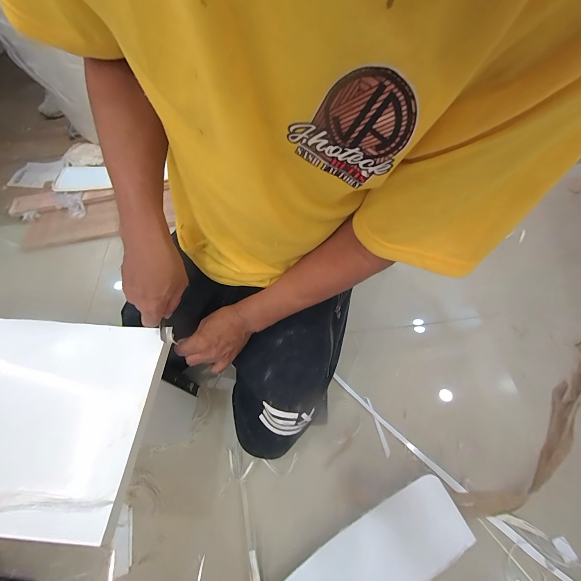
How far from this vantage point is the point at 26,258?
81.5cm

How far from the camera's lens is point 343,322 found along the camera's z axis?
0.47 meters

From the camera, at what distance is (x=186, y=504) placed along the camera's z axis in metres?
0.52

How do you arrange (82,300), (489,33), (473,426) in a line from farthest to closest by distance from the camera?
(82,300) → (473,426) → (489,33)

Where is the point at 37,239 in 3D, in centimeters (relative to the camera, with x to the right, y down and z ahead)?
(-81.4, -16.3, 85.1)

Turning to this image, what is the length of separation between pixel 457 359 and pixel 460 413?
0.466ft

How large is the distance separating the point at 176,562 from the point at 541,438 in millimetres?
753

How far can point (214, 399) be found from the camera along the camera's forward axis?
2.026 feet

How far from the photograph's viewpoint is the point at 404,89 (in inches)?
5.80

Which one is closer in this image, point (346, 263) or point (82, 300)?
point (346, 263)

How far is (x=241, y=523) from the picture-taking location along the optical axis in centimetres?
49.6

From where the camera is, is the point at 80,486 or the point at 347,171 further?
the point at 80,486

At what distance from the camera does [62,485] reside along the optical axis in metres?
0.31

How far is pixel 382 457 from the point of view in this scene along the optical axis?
53.5cm

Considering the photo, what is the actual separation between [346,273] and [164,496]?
1.881 ft

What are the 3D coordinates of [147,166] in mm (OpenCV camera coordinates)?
(-165, -143, 304)

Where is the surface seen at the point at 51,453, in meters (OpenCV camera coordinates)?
(-0.303, 0.207, 0.336)

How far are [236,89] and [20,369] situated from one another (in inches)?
19.64

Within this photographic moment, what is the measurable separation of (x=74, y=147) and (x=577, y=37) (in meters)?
1.46

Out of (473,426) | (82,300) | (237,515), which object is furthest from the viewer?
(82,300)

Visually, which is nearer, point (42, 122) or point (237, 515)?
point (237, 515)

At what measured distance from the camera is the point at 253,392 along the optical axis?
1.481ft

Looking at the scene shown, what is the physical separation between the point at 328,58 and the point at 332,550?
70.9 cm
